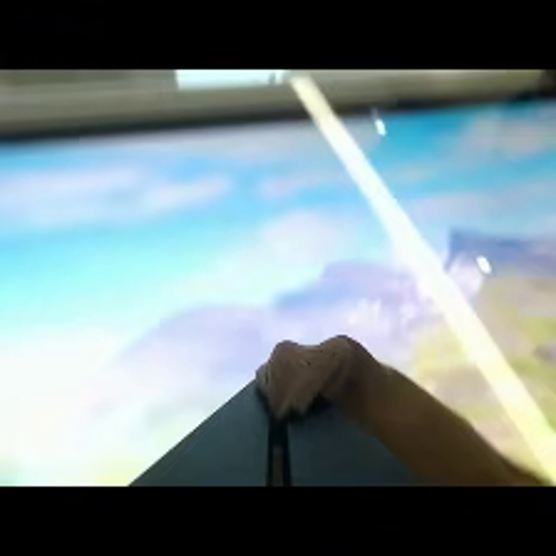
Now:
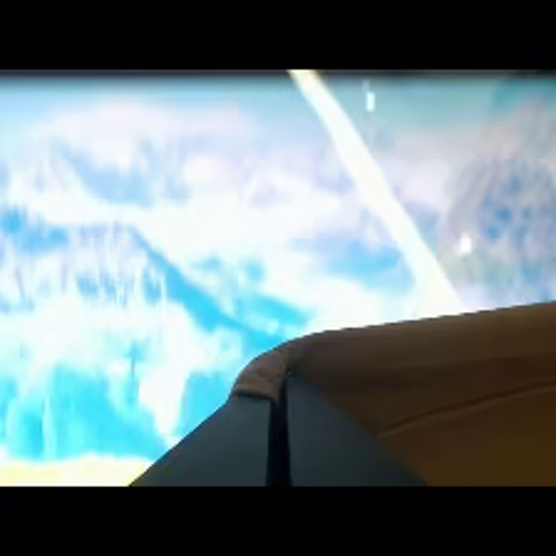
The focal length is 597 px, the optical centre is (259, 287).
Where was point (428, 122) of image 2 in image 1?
[413, 162]
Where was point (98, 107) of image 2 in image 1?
[81, 174]
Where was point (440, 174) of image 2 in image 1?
[428, 214]
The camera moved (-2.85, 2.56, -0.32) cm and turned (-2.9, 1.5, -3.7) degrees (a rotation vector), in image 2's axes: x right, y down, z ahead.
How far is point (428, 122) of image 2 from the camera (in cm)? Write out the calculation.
Match in image 1: (413, 162)
Lens distortion: small
Without the rotation = (413, 162) rotated by (2.9, -1.5, 3.7) degrees = (407, 141)
Disparity in x = 407 - 428 = -21 px
Pixels from centre = 407 - 259 = 148 px
Depth = (focal length × move right - pixels from centre × move ahead) / disparity = (597 × (-2.85) - 148 × (-0.32)) / (-21) = (-1701.45 - (-47.36)) / (-21) = -1654.09 / (-21) = 78.8 cm
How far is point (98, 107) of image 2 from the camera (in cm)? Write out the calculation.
Match in image 1: (81, 174)
Lens distortion: small
Without the rotation = (81, 174) rotated by (2.9, -1.5, 3.7) degrees = (71, 129)
Disparity in x = 71 - 98 = -27 px
Pixels from centre = 71 - 259 = -188 px
Depth = (focal length × move right - pixels from centre × move ahead) / disparity = (597 × (-2.85) - (-188) × (-0.32)) / (-27) = (-1701.45 - 60.16) / (-27) = -1761.61 / (-27) = 65.2 cm
